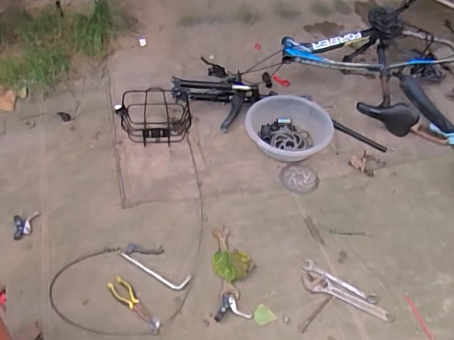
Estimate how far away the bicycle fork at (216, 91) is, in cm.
188.6
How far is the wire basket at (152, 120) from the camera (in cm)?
180.4
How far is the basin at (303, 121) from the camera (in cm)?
176.1
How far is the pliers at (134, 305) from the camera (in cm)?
128.3
